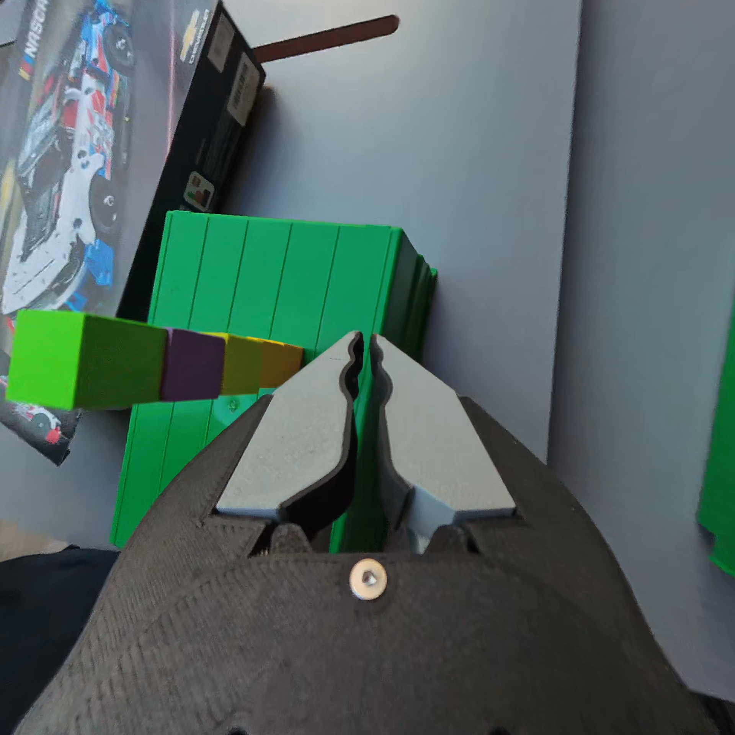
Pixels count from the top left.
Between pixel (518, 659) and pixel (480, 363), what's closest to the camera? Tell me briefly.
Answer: Pixel (518, 659), I think.
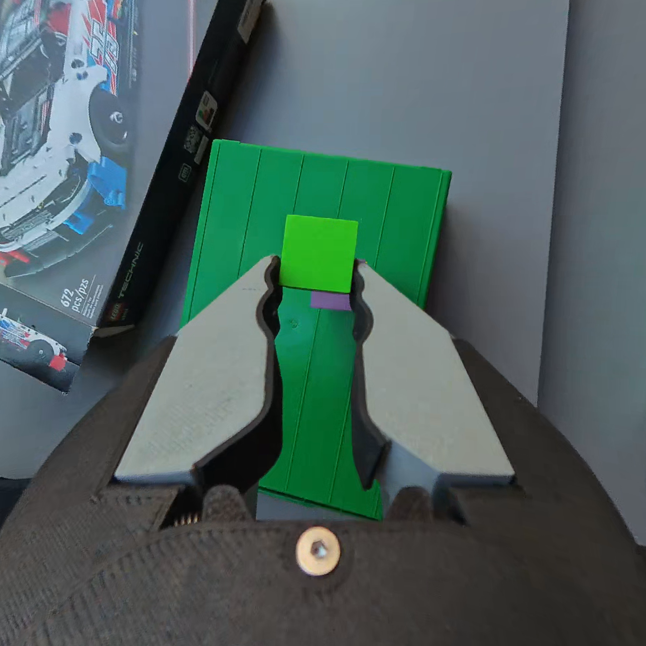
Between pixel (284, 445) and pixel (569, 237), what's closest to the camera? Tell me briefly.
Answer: Pixel (284, 445), I think.
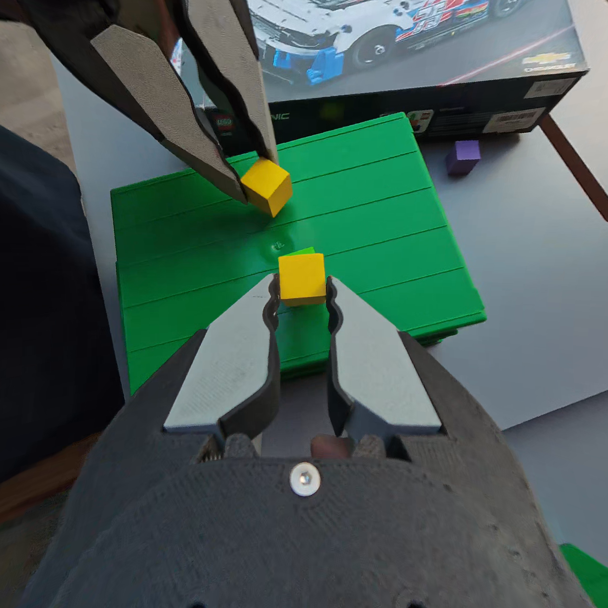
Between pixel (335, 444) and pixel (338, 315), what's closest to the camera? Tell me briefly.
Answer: Pixel (338, 315), I think.
